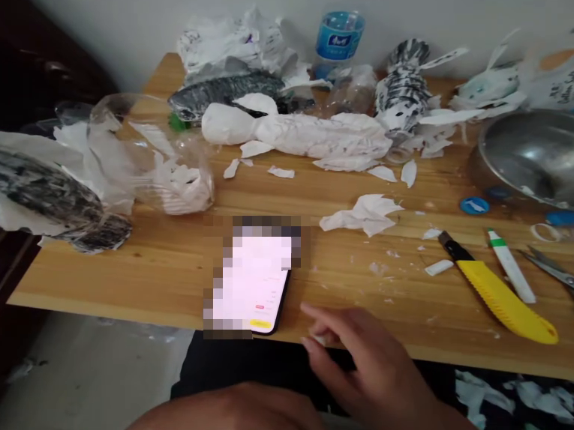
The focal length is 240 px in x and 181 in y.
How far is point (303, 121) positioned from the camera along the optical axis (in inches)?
12.00

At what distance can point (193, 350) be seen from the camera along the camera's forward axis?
0.364m

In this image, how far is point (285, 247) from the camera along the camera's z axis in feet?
0.955

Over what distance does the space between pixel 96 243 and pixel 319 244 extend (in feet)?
0.856

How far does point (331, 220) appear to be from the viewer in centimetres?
29.2

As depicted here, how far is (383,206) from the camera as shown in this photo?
0.293 m

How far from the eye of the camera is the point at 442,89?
0.462 metres

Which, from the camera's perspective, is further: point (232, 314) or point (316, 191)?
point (316, 191)

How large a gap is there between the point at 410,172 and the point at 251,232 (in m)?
0.253

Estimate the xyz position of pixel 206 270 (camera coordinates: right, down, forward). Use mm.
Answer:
(-86, 78, 242)

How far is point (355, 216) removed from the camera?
0.298m

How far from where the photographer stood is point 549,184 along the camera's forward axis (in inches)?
14.50

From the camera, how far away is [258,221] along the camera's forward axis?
314 millimetres

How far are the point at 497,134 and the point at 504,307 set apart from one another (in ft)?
0.986

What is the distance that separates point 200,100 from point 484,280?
1.501 ft

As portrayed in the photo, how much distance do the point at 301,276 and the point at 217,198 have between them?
17.1cm

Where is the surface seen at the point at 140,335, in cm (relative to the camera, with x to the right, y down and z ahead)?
(-50.2, 54.8, 75.3)

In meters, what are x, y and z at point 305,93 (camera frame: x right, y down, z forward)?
(0.027, -0.254, 0.392)

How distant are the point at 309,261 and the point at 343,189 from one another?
0.458 ft
